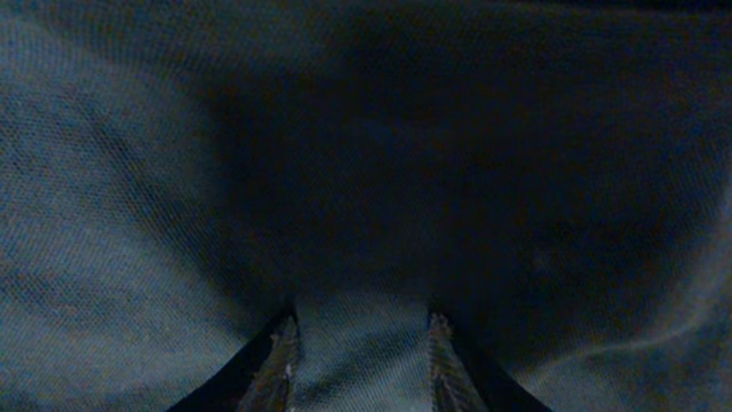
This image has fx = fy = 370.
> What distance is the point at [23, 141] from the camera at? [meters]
about 0.080 meters
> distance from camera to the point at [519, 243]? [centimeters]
about 9.9 centimeters
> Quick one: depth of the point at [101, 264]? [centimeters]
about 9.0 centimeters
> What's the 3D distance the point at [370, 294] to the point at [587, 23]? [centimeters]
about 8.2 centimeters
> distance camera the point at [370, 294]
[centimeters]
about 10.0 centimeters
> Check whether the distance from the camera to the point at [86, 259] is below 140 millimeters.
yep
